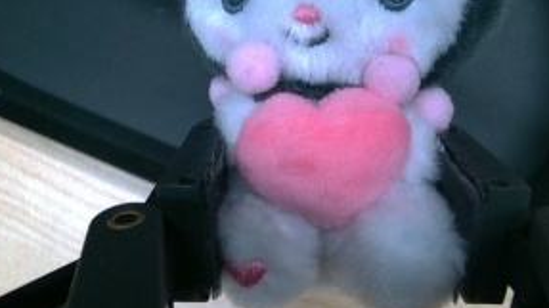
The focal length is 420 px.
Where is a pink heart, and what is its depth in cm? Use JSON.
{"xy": [322, 152], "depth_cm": 6.6}
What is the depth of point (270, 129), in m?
0.069
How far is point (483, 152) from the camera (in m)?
0.085
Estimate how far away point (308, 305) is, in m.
0.162
